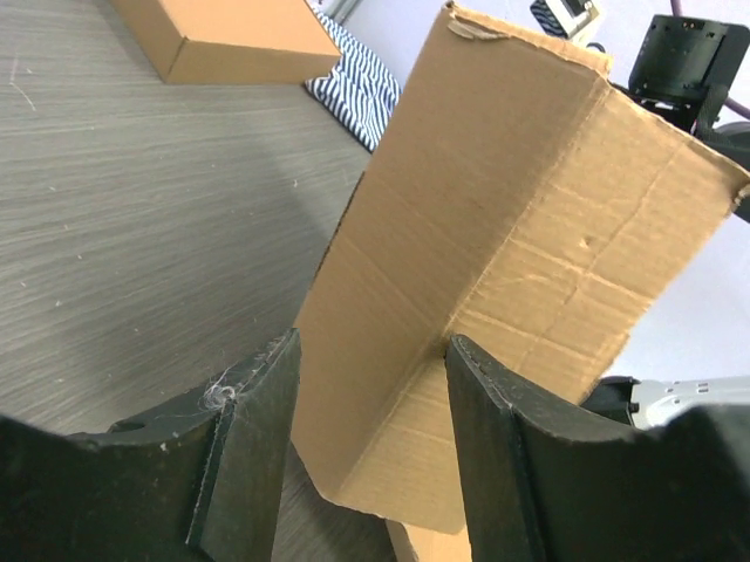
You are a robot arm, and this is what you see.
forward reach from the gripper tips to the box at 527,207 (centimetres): 2.5
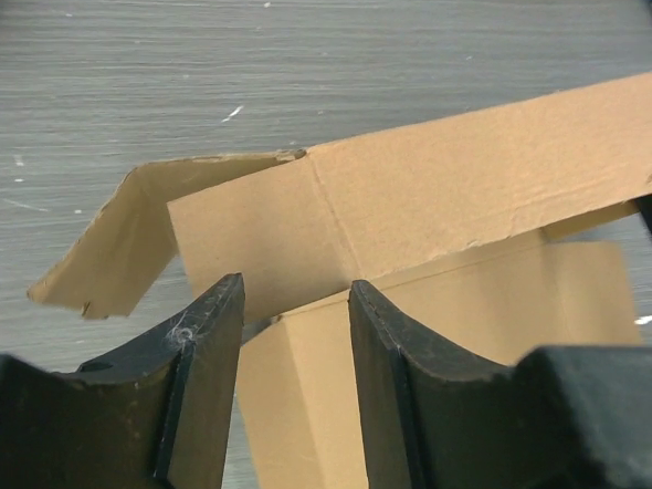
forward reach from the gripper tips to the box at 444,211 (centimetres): 3.6
